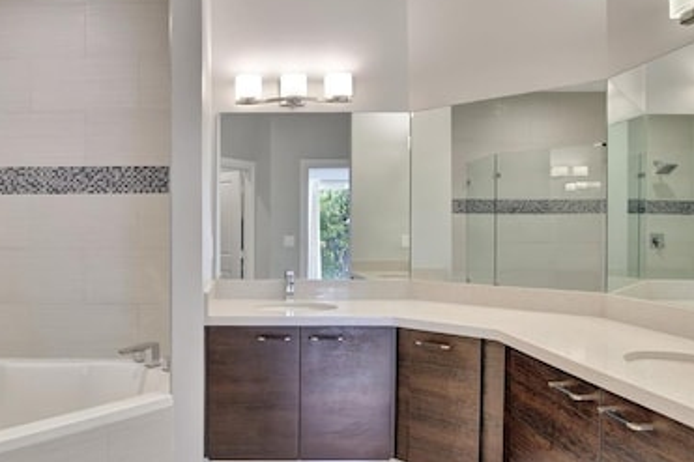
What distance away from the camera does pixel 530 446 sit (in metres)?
2.13

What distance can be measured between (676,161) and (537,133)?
70cm

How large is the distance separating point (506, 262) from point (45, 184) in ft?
7.56

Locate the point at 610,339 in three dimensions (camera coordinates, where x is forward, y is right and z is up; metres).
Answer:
(2.23, 0.88, -0.37)

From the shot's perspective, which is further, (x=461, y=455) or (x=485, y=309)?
(x=485, y=309)

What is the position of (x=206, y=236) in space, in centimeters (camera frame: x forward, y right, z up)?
(268, -64, -3)

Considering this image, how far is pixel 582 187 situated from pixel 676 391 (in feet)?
4.66

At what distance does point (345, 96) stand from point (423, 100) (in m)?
0.40

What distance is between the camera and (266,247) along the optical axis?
124 inches

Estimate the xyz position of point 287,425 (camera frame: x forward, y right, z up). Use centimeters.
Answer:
(256, -26, -83)

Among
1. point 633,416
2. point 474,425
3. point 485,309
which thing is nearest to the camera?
point 633,416

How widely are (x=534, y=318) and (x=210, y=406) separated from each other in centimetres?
141

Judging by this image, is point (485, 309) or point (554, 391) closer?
point (554, 391)

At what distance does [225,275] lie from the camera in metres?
3.13

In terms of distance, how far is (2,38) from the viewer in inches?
114

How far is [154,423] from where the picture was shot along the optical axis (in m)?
2.28

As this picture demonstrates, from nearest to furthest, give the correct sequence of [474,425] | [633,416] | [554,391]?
[633,416]
[554,391]
[474,425]

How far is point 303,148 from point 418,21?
853 millimetres

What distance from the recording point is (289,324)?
2569 millimetres

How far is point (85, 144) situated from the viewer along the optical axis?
295cm

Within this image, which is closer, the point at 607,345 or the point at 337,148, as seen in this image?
the point at 607,345

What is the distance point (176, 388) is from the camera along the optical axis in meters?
2.40

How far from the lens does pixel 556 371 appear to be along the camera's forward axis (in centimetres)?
200
